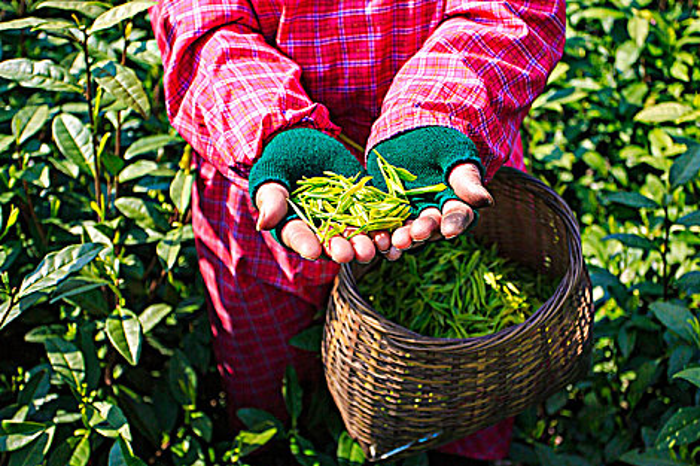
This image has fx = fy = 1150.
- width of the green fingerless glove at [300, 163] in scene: 9.8 cm.
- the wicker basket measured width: 30.1 cm.
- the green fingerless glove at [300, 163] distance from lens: 110.1 cm.
